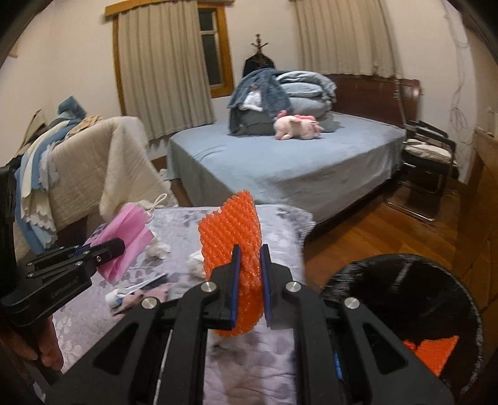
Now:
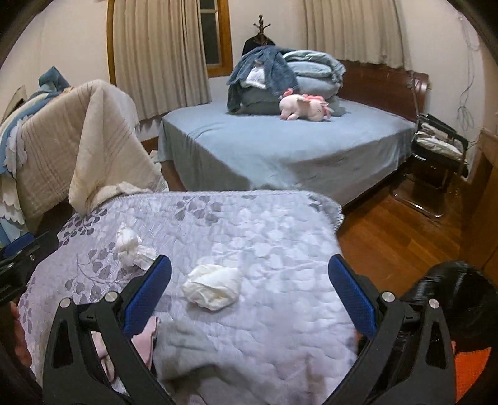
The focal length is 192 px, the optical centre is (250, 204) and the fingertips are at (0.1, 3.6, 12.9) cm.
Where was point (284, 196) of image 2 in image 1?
[260, 208]
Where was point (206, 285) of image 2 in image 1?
[200, 260]
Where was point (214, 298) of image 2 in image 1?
[205, 269]
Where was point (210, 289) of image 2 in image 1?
[202, 263]
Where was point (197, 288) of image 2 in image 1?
[194, 262]
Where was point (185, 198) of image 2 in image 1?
[190, 211]
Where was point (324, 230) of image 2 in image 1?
[284, 231]
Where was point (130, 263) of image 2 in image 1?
[152, 253]
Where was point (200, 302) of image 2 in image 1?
[196, 272]
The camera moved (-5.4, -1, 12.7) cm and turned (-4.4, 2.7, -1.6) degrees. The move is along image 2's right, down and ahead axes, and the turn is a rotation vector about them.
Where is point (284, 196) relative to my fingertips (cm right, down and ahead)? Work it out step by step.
Match in image 1: (260, 208)
Lens distortion: small
Corrected for the turn = (260, 208) rotated by (4.4, -2.7, 1.6) degrees = (251, 193)
Shift in x = 251 - 284 = -33 px
Pixels from centre = 251 - 250 = 1 px
Depth = (focal length * move right - pixels from centre * move ahead) / shift = (192 * (-5.4) - 1 * 12.7) / (-33) = (-1036.8 - 12.7) / (-33) = -1049.5 / (-33) = 31.8 cm
Right of the camera = (x - centre x) * depth / focal length = (284 - 250) * 31.8 / 192 = 5.6 cm
Down from the camera = (y - centre y) * depth / focal length = (196 - 204) * 31.8 / 192 = -1.3 cm
From the fingertips = (right, down, depth) - fingertips = (5.6, -1.3, 31.8) - (0.1, 3.6, 12.9) = (5.5, -4.9, 18.9) cm
Would closing now pinch that exact spot? no
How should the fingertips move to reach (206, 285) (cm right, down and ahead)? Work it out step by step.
Match in image 1: (200, 260)
Lens distortion: small
Corrected for the turn = (200, 260) rotated by (4.4, -2.7, 1.6) degrees = (190, 243)
Shift in y = 243 - 285 = -42 px
Pixels from centre = 243 - 204 = 39 px
Depth = (focal length * move down - pixels from centre * move ahead) / shift = (192 * (-1) - 39 * 12.7) / (-42) = (-192 - 495.3) / (-42) = -687.3 / (-42) = 16.4 cm
Right of the camera: about -4.1 cm
Down from the camera: about 7.6 cm
From the fingertips = (right, down, depth) - fingertips = (-4.1, 7.6, 16.4) - (0.1, 3.6, 12.9) = (-4.2, 4.0, 3.5) cm
Would closing now pinch that exact spot? no
